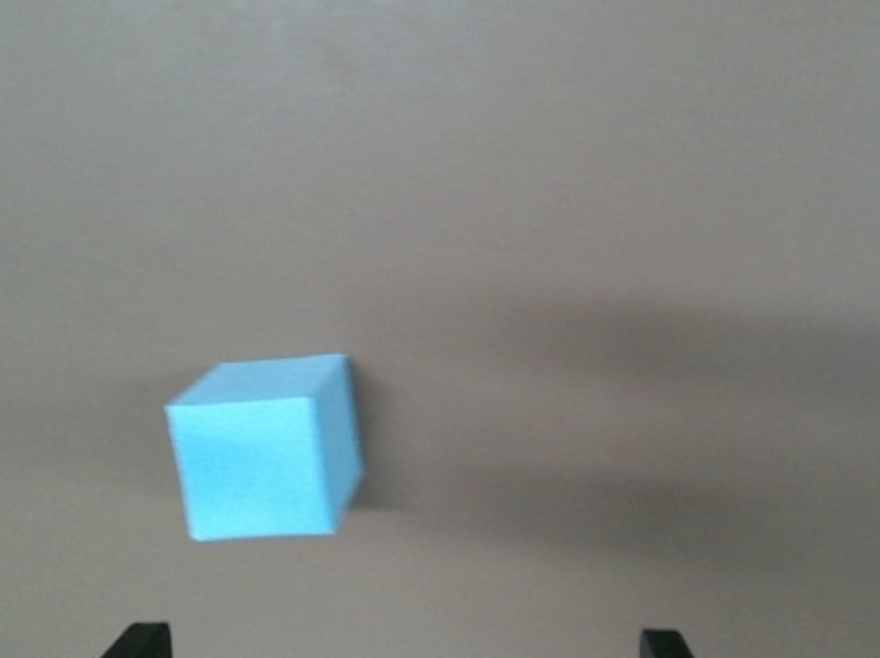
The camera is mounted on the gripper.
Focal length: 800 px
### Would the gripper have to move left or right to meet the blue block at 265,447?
left

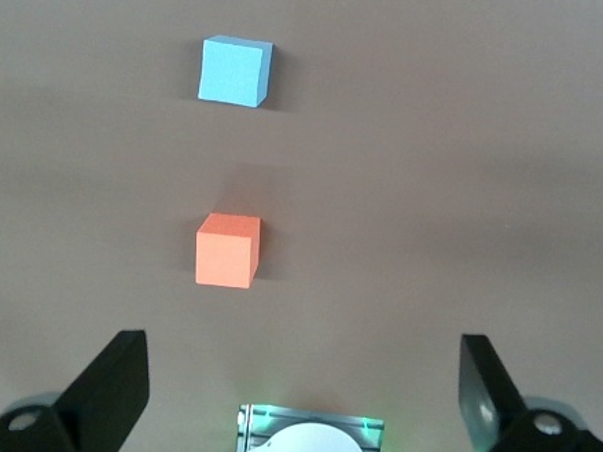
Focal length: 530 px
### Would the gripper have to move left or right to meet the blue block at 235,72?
left

